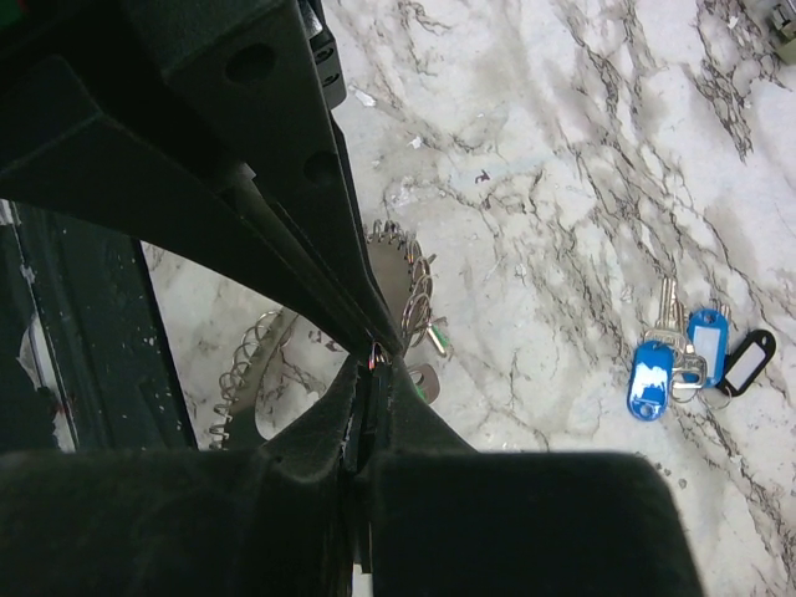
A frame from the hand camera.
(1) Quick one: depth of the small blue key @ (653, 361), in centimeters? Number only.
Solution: 29.3
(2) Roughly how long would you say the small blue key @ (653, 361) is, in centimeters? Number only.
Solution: 4.9
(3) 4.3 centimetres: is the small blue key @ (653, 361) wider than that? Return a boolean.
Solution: False
